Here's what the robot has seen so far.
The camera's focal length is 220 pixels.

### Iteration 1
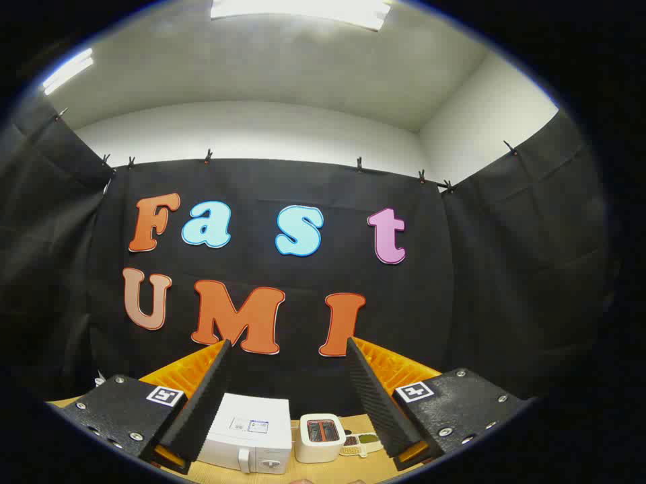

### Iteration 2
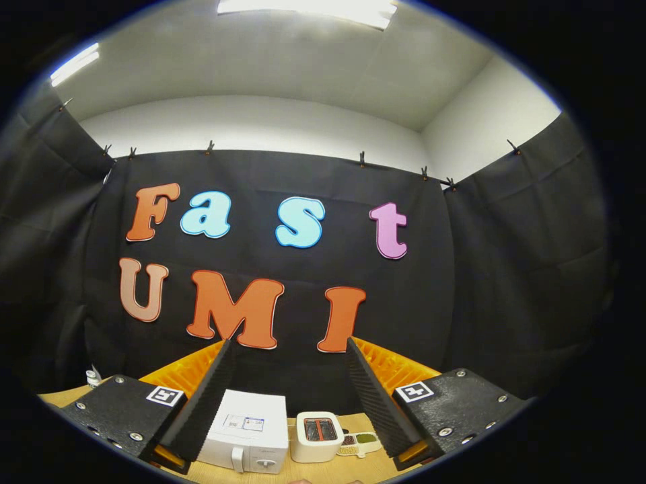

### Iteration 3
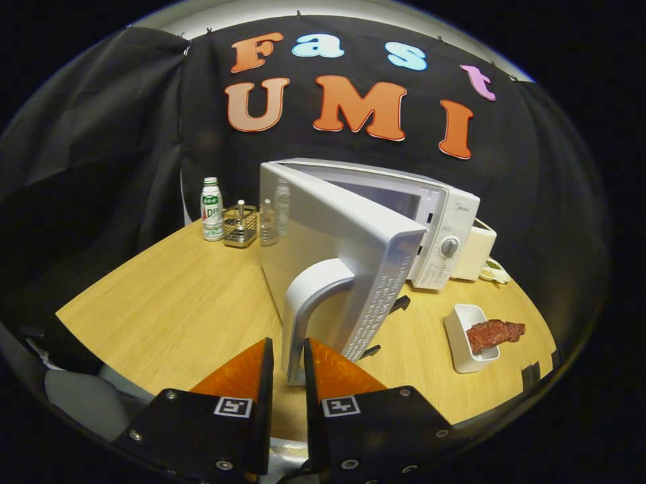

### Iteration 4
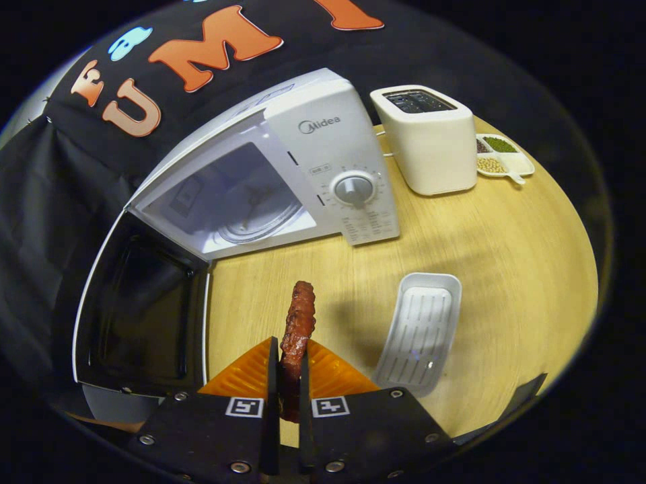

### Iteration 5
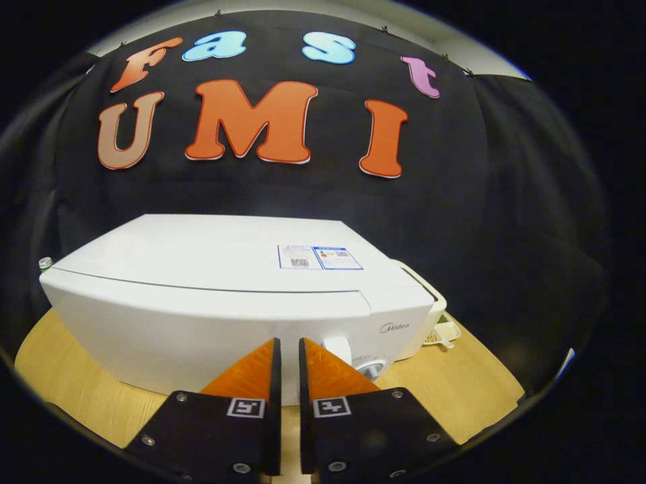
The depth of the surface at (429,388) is 0.29 m.
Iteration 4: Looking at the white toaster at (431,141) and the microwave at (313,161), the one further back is the white toaster.
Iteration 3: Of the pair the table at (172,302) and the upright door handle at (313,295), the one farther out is the table.
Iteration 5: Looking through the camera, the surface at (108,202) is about 0.46 m away.
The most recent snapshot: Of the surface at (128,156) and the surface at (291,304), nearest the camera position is the surface at (291,304).
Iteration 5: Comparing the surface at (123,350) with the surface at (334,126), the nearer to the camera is the surface at (123,350).
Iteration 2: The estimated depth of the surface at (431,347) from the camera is 0.76 m.
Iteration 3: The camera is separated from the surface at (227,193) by 0.93 m.
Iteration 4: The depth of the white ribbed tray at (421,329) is 0.22 m.
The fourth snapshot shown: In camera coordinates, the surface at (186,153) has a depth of 0.20 m.
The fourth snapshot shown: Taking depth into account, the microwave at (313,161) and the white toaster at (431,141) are 0.18 m apart.
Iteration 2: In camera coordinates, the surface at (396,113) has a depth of 2.22 m.
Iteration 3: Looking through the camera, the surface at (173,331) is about 0.26 m away.
